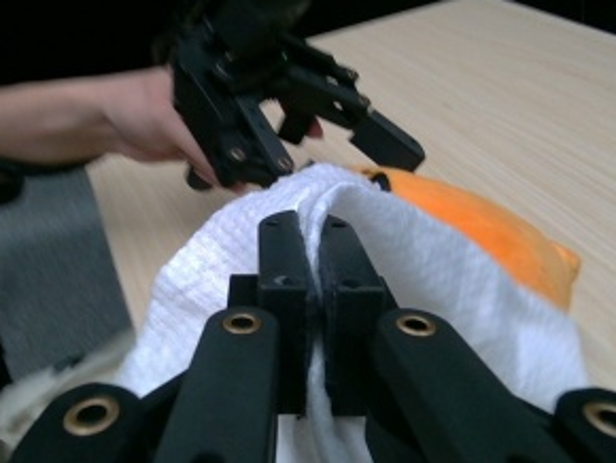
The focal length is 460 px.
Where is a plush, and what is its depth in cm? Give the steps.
Position in the image: (540, 262)
Endpoints: (388, 168), (572, 283)
Size in pixels = √((572 - 388)² + (283 - 168)²) = 217 px
Actual size ≈ 10.0 cm
Distance from the camera = focal length · actual size / size in pixels = 460 · 10.0 / 217 = 21.2 cm
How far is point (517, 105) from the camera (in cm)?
44.0
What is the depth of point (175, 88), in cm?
23.2
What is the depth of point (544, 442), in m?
0.05
